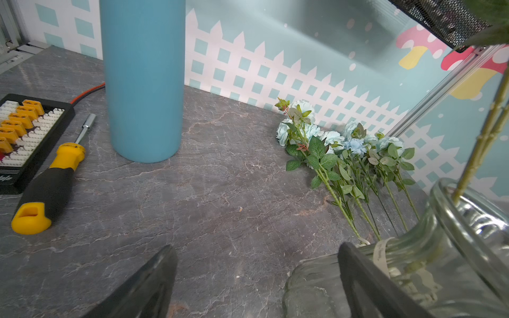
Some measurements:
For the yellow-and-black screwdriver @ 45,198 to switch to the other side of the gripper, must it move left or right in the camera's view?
right
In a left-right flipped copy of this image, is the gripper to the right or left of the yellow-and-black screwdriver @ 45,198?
left
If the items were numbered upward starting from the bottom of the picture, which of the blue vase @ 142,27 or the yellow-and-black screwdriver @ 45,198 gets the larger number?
the blue vase
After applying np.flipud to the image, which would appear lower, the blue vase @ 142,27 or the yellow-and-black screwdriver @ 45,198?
the blue vase
